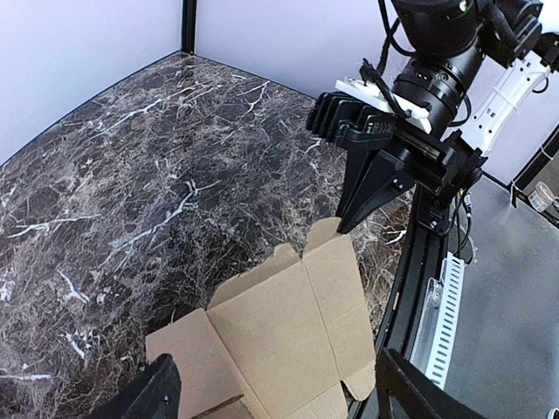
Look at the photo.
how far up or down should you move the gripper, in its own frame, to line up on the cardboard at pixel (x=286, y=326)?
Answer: Down 9.5cm
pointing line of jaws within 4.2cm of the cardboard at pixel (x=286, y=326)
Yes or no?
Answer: No
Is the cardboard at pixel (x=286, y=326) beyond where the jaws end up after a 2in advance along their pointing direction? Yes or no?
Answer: Yes
